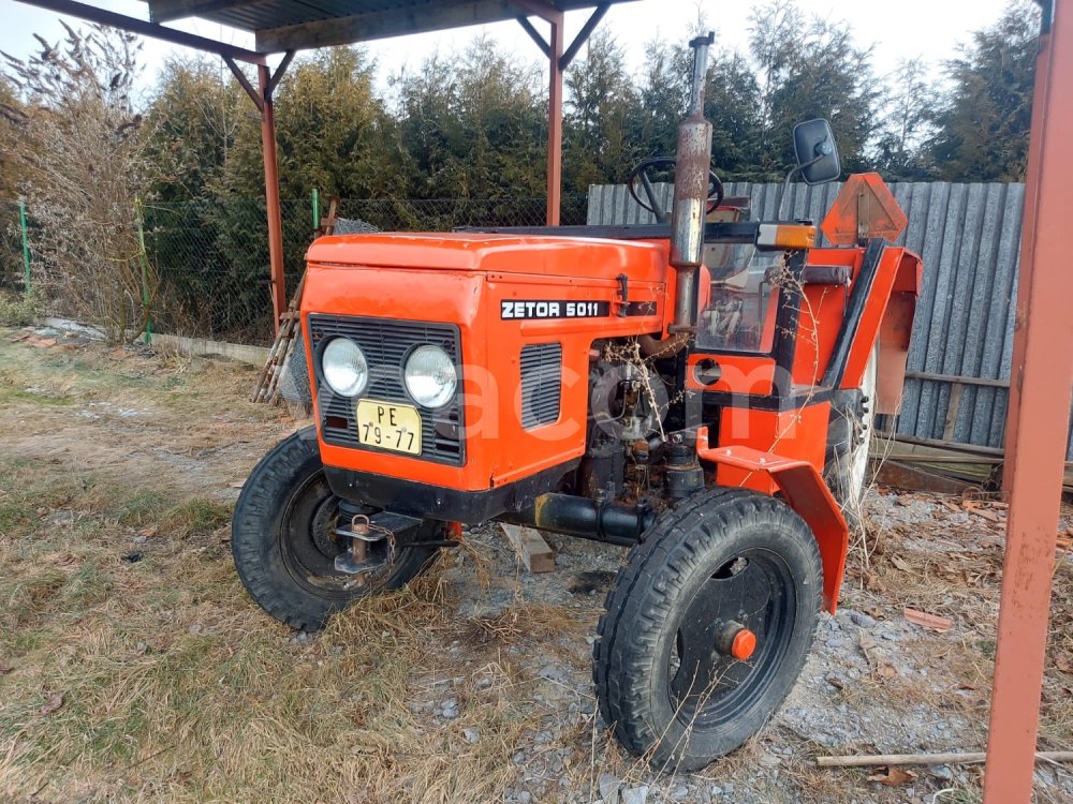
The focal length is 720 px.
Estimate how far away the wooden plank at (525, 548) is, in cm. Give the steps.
Edges: (505, 523), (544, 573)
Actual span ≈ 28.5 cm
Apparent span = √((544 - 505)² + (573 - 523)²) = 63 px
Depth = focal length · actual span / apparent span = 720 · 28.5 / 63 = 325.7 cm
